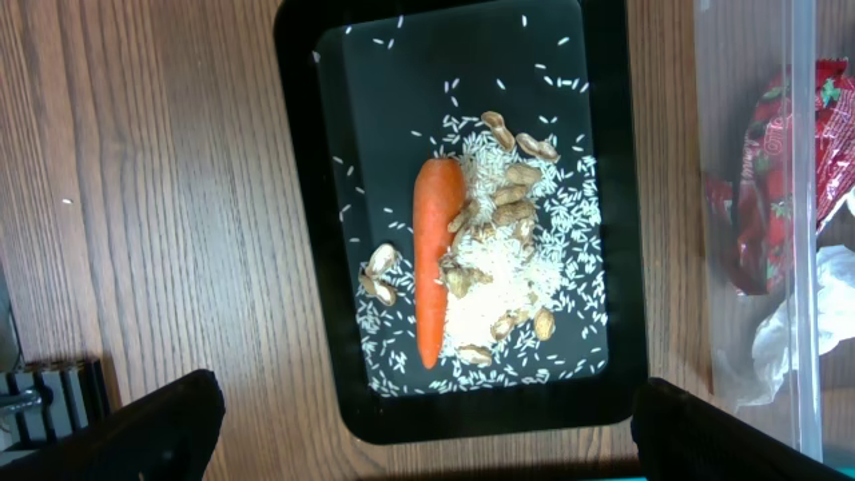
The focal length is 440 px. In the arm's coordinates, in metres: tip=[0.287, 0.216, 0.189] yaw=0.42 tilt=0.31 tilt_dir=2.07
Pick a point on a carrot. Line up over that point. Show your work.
Carrot: at (441, 185)
Going straight down, the gripper lands at: (435, 258)
Gap right in the picture ≈ 0.003 m
Gap up in the picture ≈ 0.045 m
Picture right, in the arm's axes = (cos(yaw), sin(yaw)) = (cos(0.42), sin(0.42)) = (0.913, 0.408)
Picture up, in the arm's axes = (-sin(yaw), cos(yaw)) = (-0.408, 0.913)
Move = gap right × picture right + gap up × picture up = 0.003 × (0.913, 0.408) + 0.045 × (-0.408, 0.913) = (-0.016, 0.042) m
Target = tip + move = (0.287, 0.216) + (-0.016, 0.042) = (0.271, 0.258) m
Length of the move = √((-0.016)² + 0.042²) = 0.045 m
Lined up already (within 0.02 m)? 0.045 ≥ 0.02, so no
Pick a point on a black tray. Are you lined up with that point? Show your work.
Black tray: at (585, 401)
Going straight down, the gripper lands at: (435, 258)
Gap right in the picture ≈ 0.103 m
Gap up in the picture ≈ -0.101 m
Picture right, in the arm's axes = (cos(yaw), sin(yaw)) = (cos(0.42), sin(0.42)) = (0.913, 0.408)
Picture up, in the arm's axes = (-sin(yaw), cos(yaw)) = (-0.408, 0.913)
Move = gap right × picture right + gap up × picture up = 0.103 × (0.913, 0.408) + (-0.101) × (-0.408, 0.913) = (0.135, -0.050) m
Target = tip + move = (0.287, 0.216) + (0.135, -0.050) = (0.422, 0.166) m
Length of the move = √(0.135² + (-0.050)²) = 0.144 m
Lined up (within 0.02 m)? 0.144 ≥ 0.02, so no
